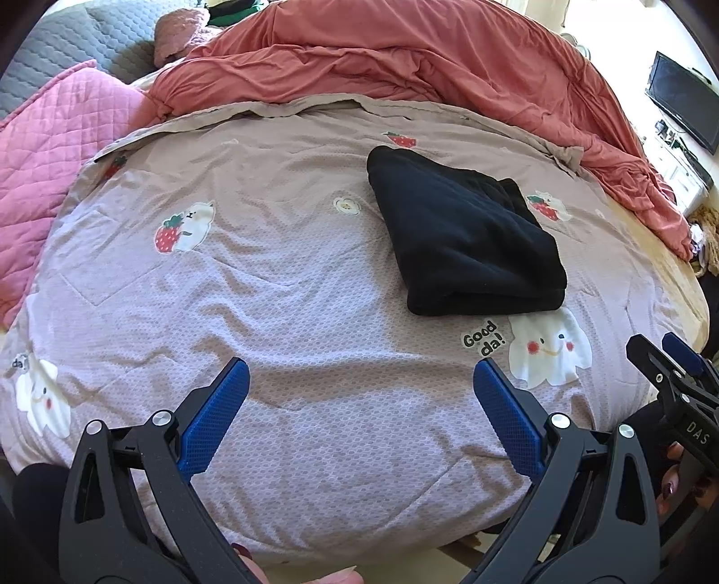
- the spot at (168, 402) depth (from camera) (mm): 172
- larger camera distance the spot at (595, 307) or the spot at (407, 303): spot at (595, 307)
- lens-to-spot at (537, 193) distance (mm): 419
